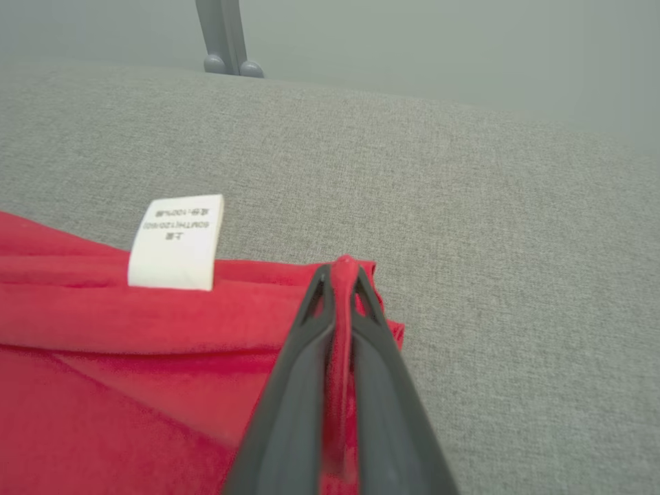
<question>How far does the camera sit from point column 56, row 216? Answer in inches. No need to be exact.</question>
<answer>roughly 7 inches</answer>
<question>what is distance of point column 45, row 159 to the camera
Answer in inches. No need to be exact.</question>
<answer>roughly 9 inches</answer>
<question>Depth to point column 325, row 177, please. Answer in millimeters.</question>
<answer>roughly 224 millimeters</answer>
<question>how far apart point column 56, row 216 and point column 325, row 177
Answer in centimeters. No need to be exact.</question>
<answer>roughly 16 centimeters</answer>
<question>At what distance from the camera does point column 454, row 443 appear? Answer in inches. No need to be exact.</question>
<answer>roughly 5 inches</answer>
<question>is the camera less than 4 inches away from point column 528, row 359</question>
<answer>no</answer>
